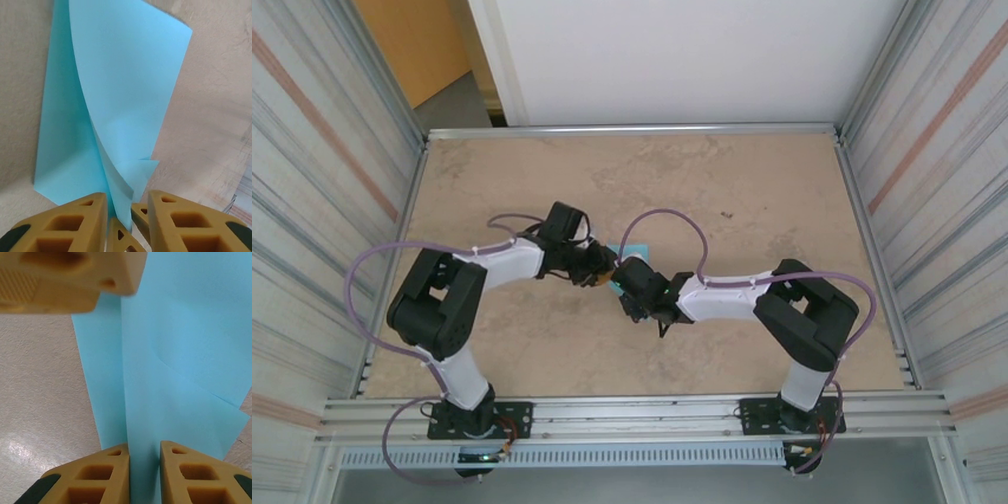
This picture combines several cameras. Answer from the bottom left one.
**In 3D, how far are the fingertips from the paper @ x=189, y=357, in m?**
~0.050m

